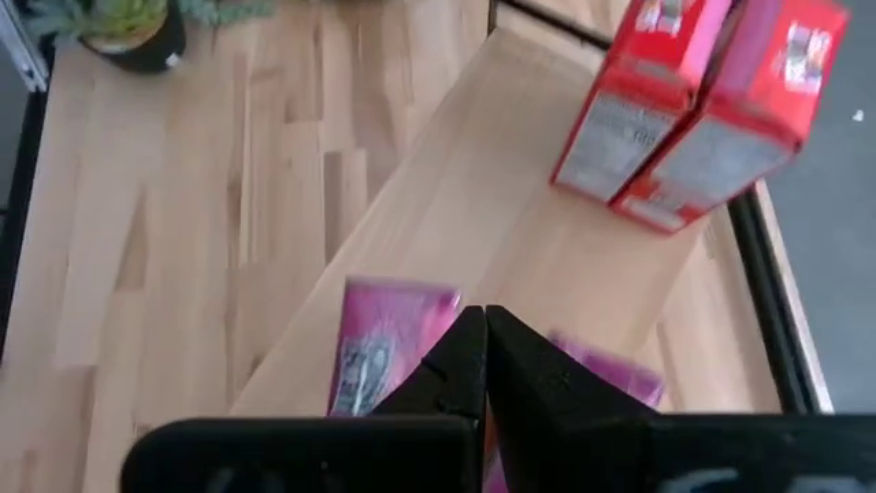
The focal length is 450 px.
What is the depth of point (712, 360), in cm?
40.7
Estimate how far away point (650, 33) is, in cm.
18.4
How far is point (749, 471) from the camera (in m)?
0.035
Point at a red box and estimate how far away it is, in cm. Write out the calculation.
Pixel: (743, 136)
Endpoints: (705, 93), (797, 153)
Span in pixels = sqrt((797 - 705)^2 + (153 - 93)^2) = 110 px
True span ≈ 4.4 cm
Depth = focal length * true span / span in pixels = 450 * 4.4 / 110 = 18.0 cm
